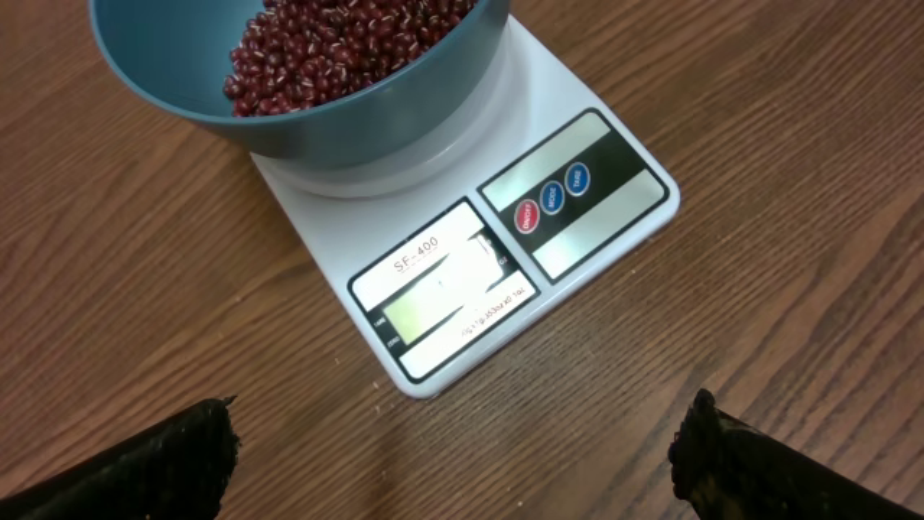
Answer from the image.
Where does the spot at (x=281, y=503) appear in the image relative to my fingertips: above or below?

below

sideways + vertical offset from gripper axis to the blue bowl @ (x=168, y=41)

0.127 m to the left; 0.069 m up

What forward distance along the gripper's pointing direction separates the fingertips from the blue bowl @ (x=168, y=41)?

0.151 m

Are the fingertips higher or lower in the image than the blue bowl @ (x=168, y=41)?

lower

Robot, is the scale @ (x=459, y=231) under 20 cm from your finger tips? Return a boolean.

true

